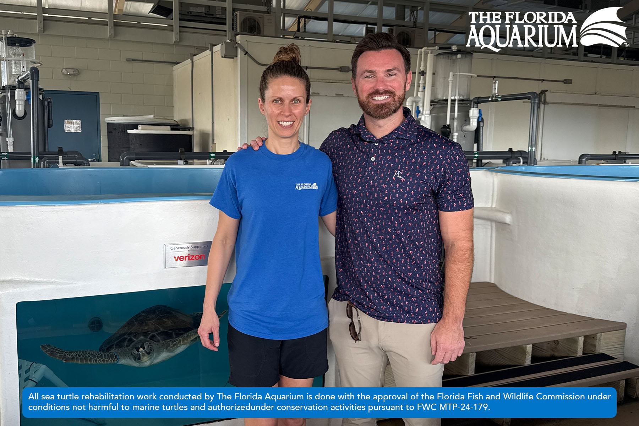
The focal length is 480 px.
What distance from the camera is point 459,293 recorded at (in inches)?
55.6

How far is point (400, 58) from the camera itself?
1.44 meters

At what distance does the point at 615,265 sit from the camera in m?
2.29

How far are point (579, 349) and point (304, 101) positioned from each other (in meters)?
1.88

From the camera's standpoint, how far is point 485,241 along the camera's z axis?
2979 mm

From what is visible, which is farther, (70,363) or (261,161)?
(70,363)

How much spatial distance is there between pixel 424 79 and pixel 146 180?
175 inches

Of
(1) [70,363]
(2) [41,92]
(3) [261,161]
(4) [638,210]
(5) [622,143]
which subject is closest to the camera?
(3) [261,161]

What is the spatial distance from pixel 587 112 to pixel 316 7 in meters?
5.32

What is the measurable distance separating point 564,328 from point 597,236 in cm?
47

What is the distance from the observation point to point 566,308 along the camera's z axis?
8.21ft

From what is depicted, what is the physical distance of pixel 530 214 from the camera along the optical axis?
8.68 feet

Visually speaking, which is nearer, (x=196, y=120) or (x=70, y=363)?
(x=70, y=363)

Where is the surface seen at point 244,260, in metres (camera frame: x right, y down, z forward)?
(-0.21, 0.13, 1.35)

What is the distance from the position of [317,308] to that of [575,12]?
27.7 feet

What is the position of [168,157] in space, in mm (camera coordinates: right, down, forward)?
(-1575, -578, 5016)

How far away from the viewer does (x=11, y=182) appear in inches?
101

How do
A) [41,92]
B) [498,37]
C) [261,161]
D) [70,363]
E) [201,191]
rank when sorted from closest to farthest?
[261,161] → [70,363] → [201,191] → [41,92] → [498,37]

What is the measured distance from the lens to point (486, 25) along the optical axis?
8.46 metres

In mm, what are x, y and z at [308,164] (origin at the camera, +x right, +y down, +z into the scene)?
(-31, -140, 1382)

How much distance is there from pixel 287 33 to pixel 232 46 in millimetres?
2011

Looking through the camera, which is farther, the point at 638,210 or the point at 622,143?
the point at 622,143

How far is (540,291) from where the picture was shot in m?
2.61
